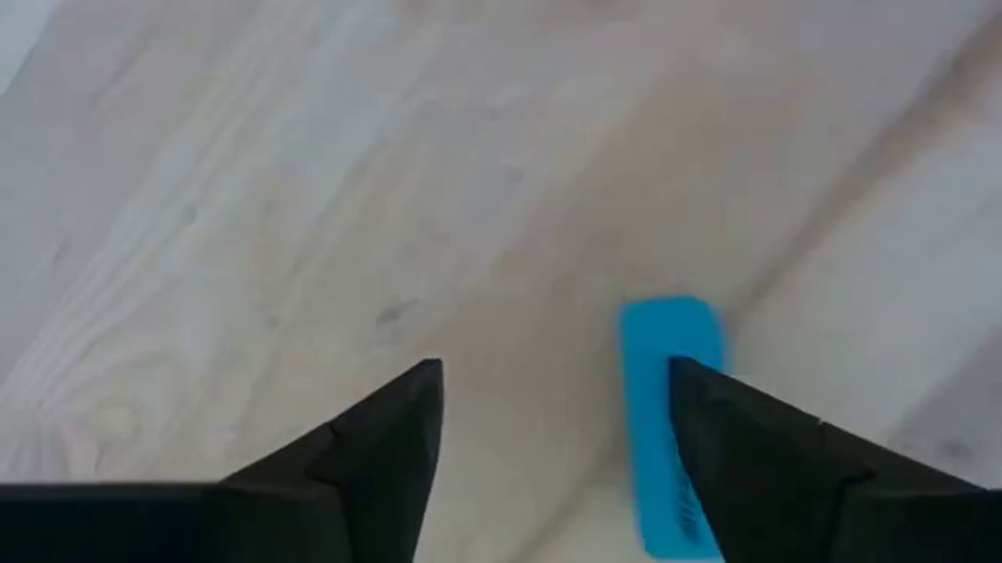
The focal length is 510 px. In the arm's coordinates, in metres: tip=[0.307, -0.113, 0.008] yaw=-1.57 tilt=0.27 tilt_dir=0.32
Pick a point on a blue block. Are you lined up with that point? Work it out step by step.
Blue block: pixel (650, 399)
Spot straight below the gripper: (551, 347)
Offset right in the picture ≈ 0.024 m
Offset up in the picture ≈ -0.009 m
Picture right, in the arm's axes = (cos(yaw), sin(yaw)) = (cos(-1.57), sin(-1.57)) = (0.001, -1.000)
Picture up, in the arm's axes = (-sin(yaw), cos(yaw)) = (1.000, 0.001)
Move = offset right × picture right + offset up × picture up = 0.024 × (0.001, -1.000) + (-0.009) × (1.000, 0.001) = (-0.009, -0.024) m
Target = tip + move = (0.307, -0.113) + (-0.009, -0.024) = (0.298, -0.137) m
Distance to move = √((-0.009)² + (-0.024)²) = 0.026 m
Lined up (within 0.02 m)? 0.026 ≥ 0.02, so no
